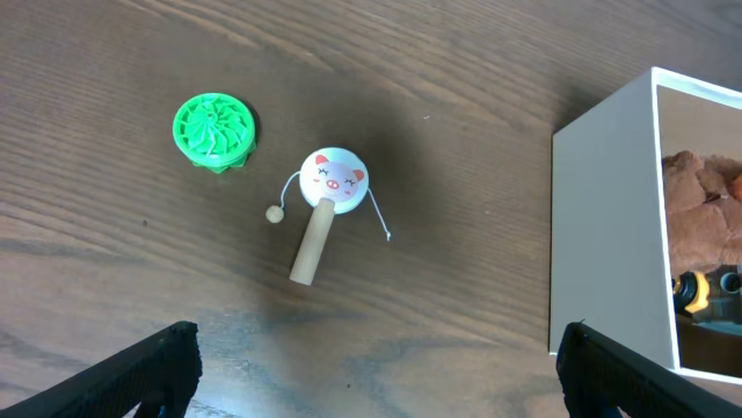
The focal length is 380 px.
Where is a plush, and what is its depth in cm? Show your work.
Location: (702, 179)
Endpoints: (702, 157), (702, 271)
Span in pixels = 271 − 157 = 114 px
True span ≈ 7.8 cm
Distance = focal length × true span ÷ span in pixels = 380 × 7.8 ÷ 114 = 26.0 cm
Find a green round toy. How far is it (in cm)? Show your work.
Location: (212, 123)
Endpoints: (173, 132), (254, 132)
Span in pixels = 254 − 173 = 81 px
True span ≈ 5.1 cm
Distance = focal length × true span ÷ span in pixels = 380 × 5.1 ÷ 81 = 23.9 cm
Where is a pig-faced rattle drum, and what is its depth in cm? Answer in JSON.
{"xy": [333, 174], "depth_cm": 27.2}
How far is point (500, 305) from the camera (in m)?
0.28
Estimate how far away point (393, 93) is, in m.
0.31
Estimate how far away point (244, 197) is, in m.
0.27
